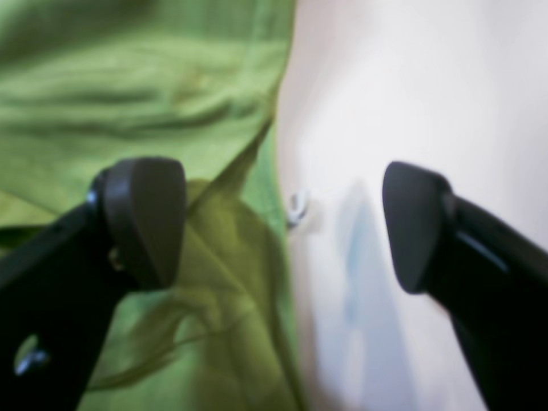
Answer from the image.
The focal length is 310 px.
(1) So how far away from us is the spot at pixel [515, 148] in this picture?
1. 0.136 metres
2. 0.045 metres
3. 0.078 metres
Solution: 1
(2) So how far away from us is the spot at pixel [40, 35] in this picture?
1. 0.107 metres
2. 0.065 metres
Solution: 1
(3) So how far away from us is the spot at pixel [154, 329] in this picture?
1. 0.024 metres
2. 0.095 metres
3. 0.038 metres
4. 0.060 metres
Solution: 2
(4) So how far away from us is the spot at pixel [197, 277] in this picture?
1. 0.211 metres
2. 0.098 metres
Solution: 2
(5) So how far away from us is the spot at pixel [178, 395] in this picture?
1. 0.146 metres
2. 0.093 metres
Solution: 2
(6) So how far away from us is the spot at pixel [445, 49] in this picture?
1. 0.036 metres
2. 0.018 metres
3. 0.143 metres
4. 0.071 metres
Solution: 3
